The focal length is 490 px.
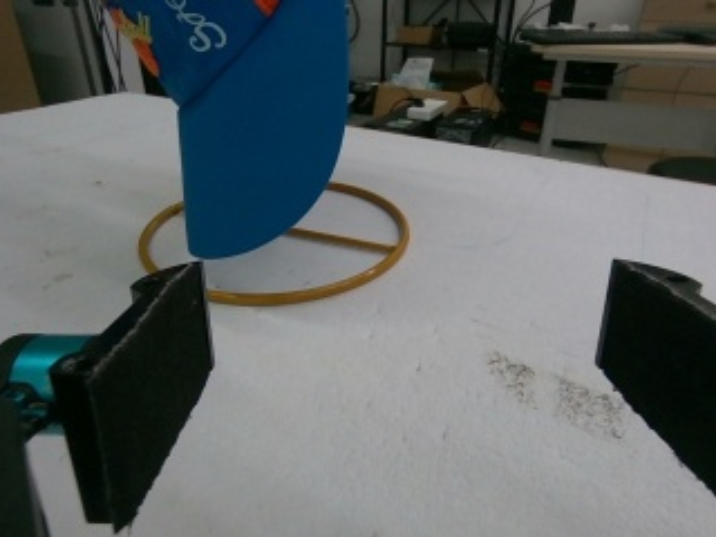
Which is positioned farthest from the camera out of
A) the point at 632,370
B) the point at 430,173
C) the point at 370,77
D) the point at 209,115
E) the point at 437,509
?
the point at 370,77

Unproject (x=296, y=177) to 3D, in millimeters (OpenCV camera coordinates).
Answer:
(-26, -38, 205)

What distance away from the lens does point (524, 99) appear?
2.616 m

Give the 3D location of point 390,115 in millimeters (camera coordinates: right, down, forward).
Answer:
(119, -567, 1798)

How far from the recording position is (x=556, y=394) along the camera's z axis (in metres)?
0.183

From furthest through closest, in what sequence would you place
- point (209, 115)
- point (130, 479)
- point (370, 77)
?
point (370, 77) → point (209, 115) → point (130, 479)

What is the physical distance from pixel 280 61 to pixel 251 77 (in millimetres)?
13

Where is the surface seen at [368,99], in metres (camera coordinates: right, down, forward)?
(0.065, -1.114, 3.199)

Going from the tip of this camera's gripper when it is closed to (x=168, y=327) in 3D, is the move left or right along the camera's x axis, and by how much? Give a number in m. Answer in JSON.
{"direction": "left", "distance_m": 0.040}

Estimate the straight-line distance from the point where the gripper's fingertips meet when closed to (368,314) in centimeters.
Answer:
11.5

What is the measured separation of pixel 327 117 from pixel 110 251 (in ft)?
0.520

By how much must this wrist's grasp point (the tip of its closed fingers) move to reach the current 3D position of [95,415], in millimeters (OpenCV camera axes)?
(-41, 12, -51)

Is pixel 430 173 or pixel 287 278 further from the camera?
pixel 430 173

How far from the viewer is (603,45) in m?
1.279

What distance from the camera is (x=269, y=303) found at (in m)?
0.230

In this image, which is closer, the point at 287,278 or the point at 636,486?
the point at 636,486

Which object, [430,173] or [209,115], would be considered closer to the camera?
[209,115]

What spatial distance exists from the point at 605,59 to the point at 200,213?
1.365m

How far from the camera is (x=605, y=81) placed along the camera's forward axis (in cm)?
226.4

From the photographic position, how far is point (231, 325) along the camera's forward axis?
21.7 centimetres

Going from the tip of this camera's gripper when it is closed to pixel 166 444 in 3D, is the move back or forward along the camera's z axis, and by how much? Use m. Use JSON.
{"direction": "back", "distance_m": 0.031}

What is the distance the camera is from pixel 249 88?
0.193 metres

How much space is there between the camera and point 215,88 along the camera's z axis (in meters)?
0.194

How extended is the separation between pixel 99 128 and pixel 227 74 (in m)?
0.391

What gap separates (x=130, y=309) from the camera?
0.257ft

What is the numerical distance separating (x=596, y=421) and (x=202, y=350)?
0.466ft

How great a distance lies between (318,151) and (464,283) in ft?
0.336
